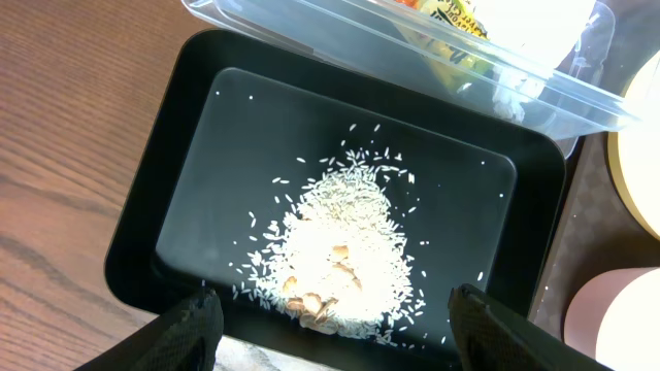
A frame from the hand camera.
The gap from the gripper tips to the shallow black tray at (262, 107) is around 0.191 meters.
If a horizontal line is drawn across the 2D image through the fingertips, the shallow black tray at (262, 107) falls above it.
